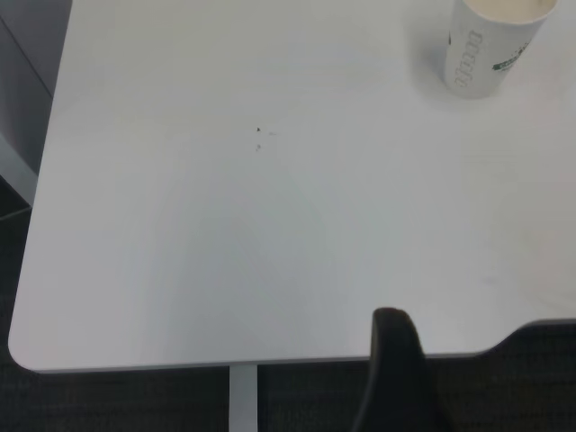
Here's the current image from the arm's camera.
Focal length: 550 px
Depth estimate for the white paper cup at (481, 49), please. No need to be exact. 50 centimeters
